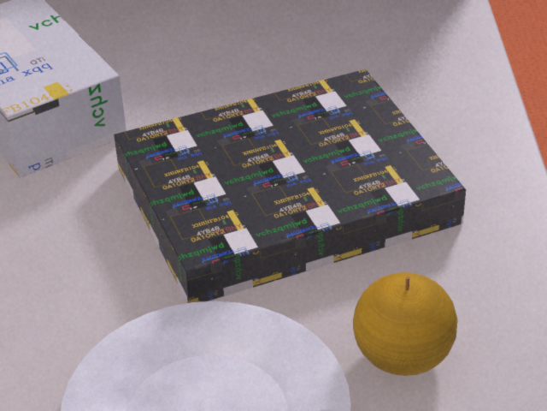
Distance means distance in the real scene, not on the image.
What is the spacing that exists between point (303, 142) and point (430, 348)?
23.9cm

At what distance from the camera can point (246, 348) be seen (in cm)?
86.4

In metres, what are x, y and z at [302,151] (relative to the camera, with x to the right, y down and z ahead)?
(0.022, -0.041, 0.982)

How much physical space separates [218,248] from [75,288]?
0.368 ft

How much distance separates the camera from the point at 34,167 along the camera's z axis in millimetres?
1025

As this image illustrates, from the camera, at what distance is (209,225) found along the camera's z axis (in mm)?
919

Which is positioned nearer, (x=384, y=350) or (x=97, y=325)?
(x=384, y=350)

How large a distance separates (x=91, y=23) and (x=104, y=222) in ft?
0.95

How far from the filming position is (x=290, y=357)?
0.85 meters

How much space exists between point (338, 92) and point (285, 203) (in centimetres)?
14.6

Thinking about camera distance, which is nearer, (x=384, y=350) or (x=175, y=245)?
(x=384, y=350)

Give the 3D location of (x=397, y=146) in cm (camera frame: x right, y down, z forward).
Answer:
(9.7, -4.6, 98.4)

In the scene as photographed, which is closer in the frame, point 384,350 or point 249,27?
point 384,350

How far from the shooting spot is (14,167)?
102.5 cm

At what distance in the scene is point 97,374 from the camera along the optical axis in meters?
0.84

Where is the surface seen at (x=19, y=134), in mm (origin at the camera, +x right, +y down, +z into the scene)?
(-201, -56, 998)

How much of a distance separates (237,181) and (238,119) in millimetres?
78

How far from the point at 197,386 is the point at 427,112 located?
357 mm

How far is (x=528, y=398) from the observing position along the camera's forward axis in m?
0.83

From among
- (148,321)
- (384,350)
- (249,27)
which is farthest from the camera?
(249,27)

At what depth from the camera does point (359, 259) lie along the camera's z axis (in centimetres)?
93.9

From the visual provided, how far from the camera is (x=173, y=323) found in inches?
34.50

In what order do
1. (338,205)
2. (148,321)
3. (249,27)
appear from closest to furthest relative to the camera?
(148,321) < (338,205) < (249,27)
